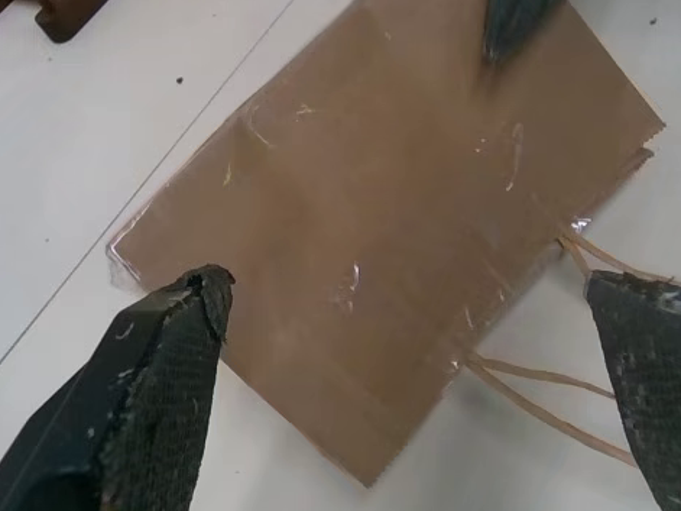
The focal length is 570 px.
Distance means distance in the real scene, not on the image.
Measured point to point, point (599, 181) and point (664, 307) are 6 inches apart.
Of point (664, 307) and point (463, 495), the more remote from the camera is point (463, 495).
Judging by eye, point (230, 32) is 15 inches from the camera.
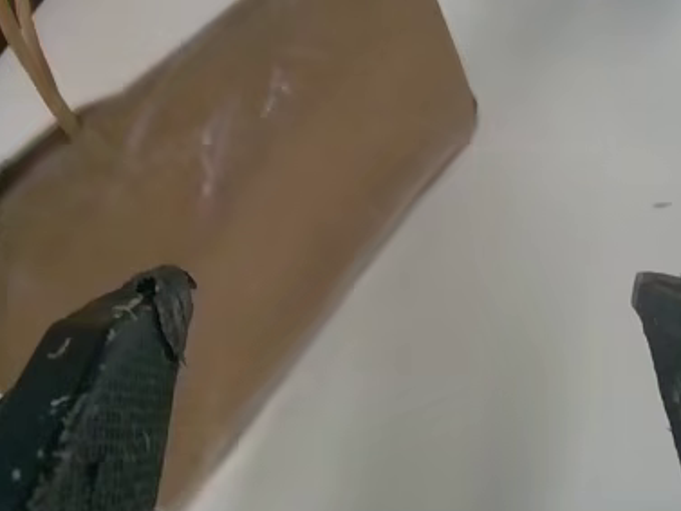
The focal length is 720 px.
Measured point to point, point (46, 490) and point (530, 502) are 8 inches apart.
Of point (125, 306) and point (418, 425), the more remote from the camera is point (418, 425).
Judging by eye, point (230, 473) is 10 inches from the camera.
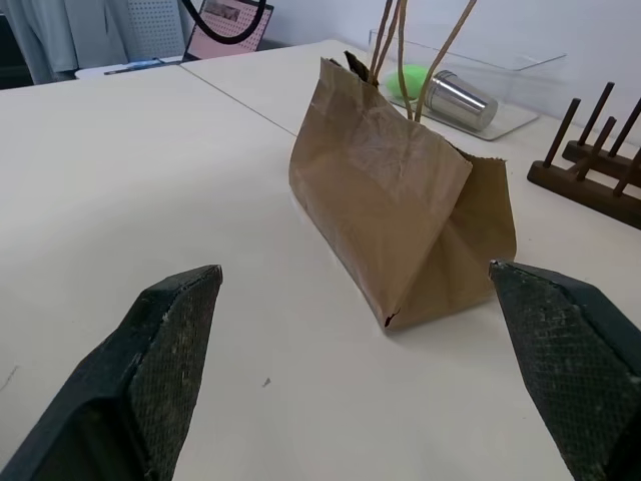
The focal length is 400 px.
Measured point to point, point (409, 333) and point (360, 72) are 8 inches apart.
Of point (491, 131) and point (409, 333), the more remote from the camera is point (491, 131).
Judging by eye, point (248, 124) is 20 inches from the camera.
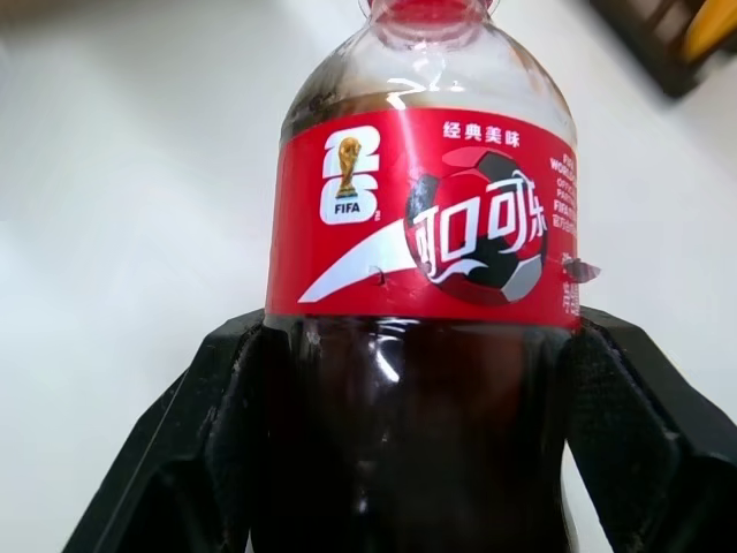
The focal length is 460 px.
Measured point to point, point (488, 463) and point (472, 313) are 1 inch apart.
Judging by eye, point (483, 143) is 3 inches from the camera.
